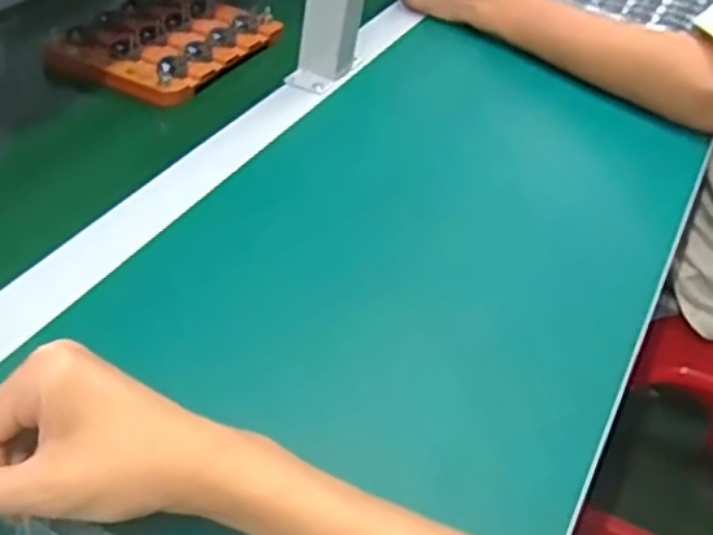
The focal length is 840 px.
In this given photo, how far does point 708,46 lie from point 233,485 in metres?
0.57

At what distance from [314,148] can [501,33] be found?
285mm

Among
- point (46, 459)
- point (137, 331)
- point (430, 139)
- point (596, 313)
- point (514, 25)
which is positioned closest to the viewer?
point (46, 459)

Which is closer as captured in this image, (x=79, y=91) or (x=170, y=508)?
(x=170, y=508)

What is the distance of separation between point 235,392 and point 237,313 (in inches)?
2.04

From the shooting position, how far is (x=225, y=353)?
21.05 inches

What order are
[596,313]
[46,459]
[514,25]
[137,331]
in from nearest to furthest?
[46,459]
[137,331]
[596,313]
[514,25]

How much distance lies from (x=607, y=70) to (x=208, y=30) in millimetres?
358

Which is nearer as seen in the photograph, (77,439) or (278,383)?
(77,439)

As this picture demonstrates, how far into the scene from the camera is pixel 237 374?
53.4 centimetres

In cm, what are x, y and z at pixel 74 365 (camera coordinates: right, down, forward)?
(-11.7, 4.1, 33.7)

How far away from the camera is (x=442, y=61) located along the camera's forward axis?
798 mm

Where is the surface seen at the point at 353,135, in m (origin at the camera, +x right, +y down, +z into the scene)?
(-0.004, -0.104, 0.672)

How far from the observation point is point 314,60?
729 mm

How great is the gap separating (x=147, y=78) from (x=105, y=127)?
68 mm

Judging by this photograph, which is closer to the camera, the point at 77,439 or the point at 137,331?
the point at 77,439

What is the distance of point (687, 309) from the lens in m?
0.92

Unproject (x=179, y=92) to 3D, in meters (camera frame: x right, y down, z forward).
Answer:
(-0.146, -0.144, 0.686)

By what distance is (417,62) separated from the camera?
0.79m

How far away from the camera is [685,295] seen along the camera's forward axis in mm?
916

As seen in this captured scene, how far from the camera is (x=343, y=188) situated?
0.61m

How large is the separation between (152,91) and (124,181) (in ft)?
0.31

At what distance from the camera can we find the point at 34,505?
323 mm
